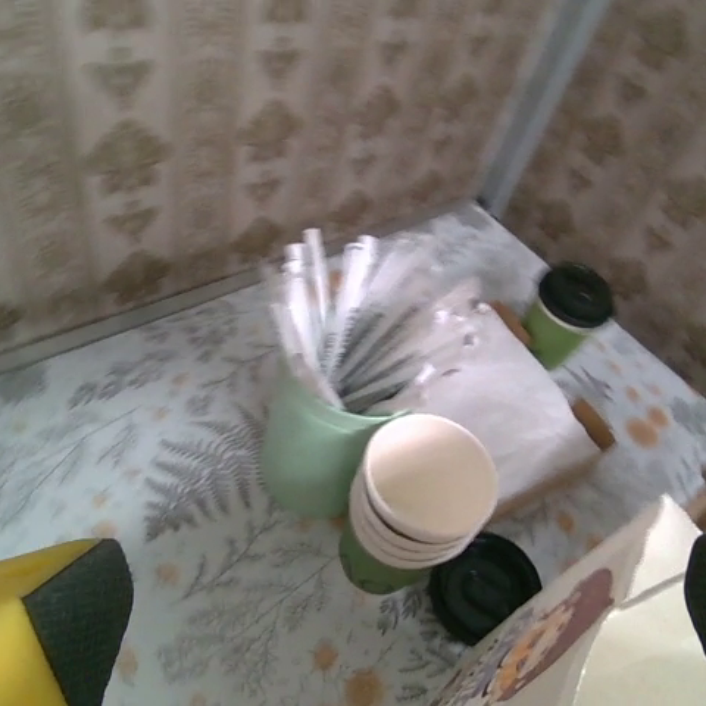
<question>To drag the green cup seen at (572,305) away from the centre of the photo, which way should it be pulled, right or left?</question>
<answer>right</answer>
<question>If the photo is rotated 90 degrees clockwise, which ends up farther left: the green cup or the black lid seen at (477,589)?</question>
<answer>the black lid</answer>
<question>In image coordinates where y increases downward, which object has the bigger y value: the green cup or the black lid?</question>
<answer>the black lid</answer>
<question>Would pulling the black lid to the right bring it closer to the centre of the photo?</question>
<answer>no</answer>
